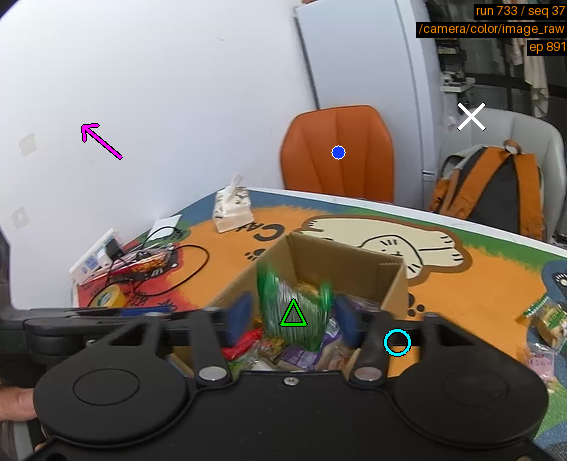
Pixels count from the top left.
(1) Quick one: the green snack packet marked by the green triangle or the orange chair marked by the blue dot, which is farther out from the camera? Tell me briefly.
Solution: The orange chair, I'd say.
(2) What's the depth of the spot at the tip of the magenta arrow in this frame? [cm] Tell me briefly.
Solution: It's about 52.9 centimeters away.
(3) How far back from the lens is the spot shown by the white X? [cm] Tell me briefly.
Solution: 67.0 centimeters or so.
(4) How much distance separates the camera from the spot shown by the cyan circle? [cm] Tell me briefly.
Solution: That's 8.5 centimeters.
